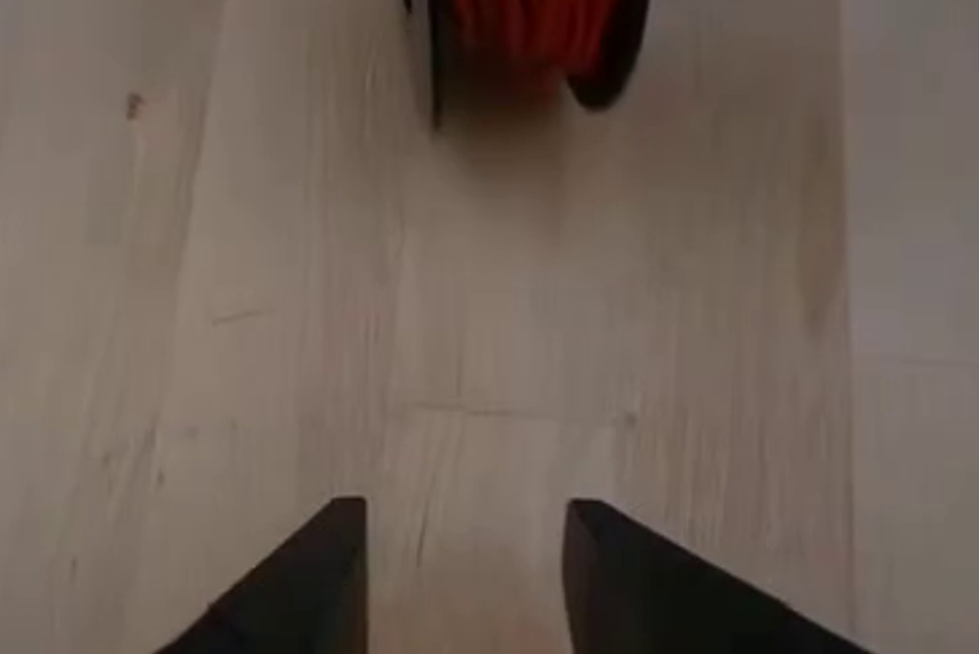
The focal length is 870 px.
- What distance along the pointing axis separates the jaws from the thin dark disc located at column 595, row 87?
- 0.072 m
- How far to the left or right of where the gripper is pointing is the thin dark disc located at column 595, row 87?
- right 0.027 m
